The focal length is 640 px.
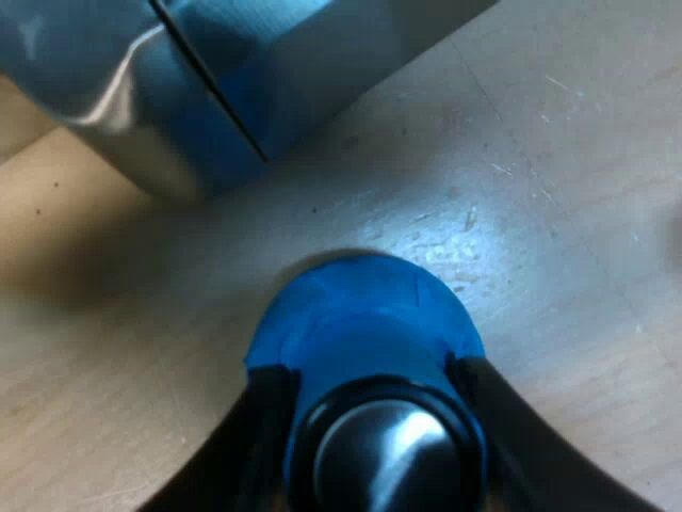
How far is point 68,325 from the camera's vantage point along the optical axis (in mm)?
142

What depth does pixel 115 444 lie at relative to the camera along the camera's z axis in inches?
5.71

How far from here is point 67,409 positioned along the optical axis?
0.143m

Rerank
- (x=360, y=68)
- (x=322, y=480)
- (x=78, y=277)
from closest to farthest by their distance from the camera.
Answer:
(x=322, y=480)
(x=360, y=68)
(x=78, y=277)

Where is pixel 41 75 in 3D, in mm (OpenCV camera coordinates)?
(-41, -26, 88)

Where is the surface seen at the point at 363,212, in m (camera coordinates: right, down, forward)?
(0.003, -0.013, 0.145)

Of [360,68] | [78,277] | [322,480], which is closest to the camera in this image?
[322,480]

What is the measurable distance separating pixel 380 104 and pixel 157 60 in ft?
0.217

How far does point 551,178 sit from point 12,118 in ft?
0.367

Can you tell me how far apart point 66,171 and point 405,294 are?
0.077 m

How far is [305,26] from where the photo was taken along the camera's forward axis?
0.091 metres

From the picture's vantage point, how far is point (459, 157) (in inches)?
5.76

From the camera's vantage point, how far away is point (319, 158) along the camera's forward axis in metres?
0.143

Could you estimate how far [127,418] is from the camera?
145mm

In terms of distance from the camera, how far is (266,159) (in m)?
0.123

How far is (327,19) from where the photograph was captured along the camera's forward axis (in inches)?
3.66

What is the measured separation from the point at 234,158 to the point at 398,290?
0.041 metres

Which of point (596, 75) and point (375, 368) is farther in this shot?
point (596, 75)

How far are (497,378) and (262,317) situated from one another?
0.175ft

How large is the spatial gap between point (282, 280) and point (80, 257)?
0.044 m

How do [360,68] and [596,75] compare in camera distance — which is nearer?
[360,68]

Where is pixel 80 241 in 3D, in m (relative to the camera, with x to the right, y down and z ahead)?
(-0.058, -0.007, 0.140)
